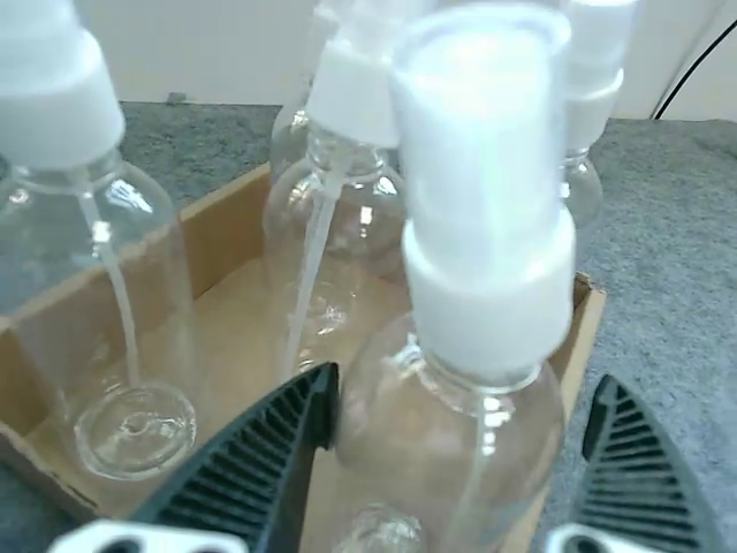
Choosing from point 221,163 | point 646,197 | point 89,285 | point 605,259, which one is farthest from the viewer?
point 646,197

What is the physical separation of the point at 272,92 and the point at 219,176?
106 millimetres

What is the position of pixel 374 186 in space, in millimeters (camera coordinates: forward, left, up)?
(128, 2, 23)

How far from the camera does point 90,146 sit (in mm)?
98

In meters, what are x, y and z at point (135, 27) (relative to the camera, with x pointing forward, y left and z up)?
(0.329, 0.156, 0.158)

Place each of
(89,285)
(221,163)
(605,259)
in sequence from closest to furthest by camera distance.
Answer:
(89,285)
(605,259)
(221,163)

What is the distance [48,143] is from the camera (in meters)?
0.09

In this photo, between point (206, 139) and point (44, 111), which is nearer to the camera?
point (44, 111)

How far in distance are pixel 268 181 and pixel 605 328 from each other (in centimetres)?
16.8

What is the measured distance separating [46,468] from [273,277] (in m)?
0.07

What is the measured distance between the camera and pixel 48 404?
0.541 feet

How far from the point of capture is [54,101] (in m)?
0.09

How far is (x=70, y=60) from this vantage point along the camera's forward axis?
88 millimetres

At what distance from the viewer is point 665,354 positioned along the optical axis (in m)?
0.23

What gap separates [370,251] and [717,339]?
19.5cm

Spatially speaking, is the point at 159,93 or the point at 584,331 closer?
the point at 584,331

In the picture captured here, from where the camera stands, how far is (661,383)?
22.0 centimetres

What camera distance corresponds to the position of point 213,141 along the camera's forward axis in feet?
1.07

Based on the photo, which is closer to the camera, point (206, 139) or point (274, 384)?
point (274, 384)

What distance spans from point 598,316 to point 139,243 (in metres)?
0.15

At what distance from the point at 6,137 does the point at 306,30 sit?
296 mm

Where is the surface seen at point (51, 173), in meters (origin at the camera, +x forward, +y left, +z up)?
(0.098, 0.062, 0.020)

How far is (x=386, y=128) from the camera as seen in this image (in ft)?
0.38
